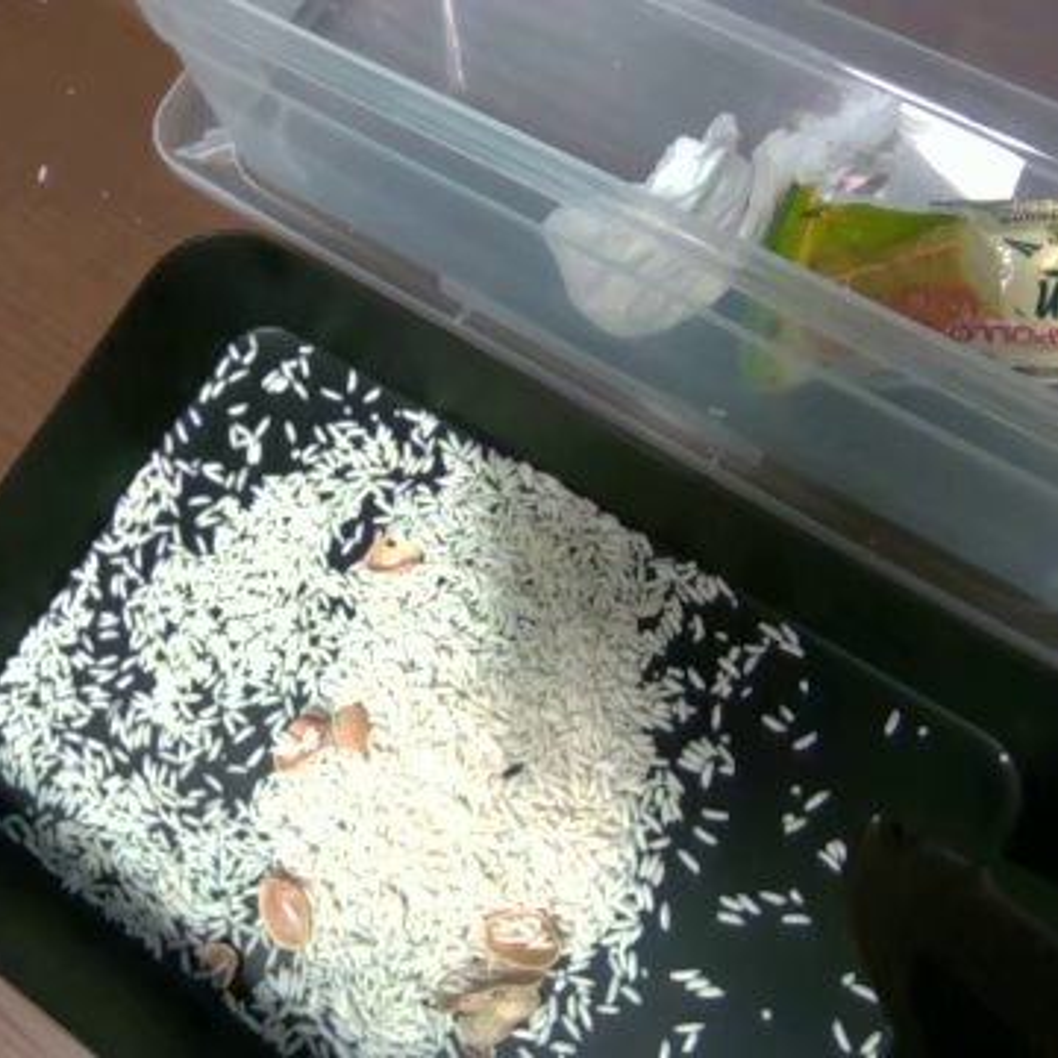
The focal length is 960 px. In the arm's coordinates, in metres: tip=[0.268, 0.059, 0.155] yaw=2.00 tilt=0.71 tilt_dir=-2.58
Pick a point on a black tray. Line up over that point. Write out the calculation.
Black tray: pixel (233, 283)
Where the gripper would land: (470, 810)
Error right in the picture: about -0.065 m
Error up in the picture: about 0.144 m
Picture right, in the arm's axes = (cos(yaw), sin(yaw)) = (cos(2.00), sin(2.00)) = (-0.416, 0.909)
Picture up, in the arm's axes = (-sin(yaw), cos(yaw)) = (-0.909, -0.416)
Move = error right * picture right + error up * picture up = -0.065 * (-0.416, 0.909) + 0.144 * (-0.909, -0.416) = (-0.104, -0.119) m
Goal = tip + move = (0.268, 0.059) + (-0.104, -0.119) = (0.164, -0.060) m
Distance to move = sqrt((-0.104)^2 + (-0.119)^2) = 0.158 m
Lined up before the move (within 0.02 m)? 0.158 >= 0.02, so no
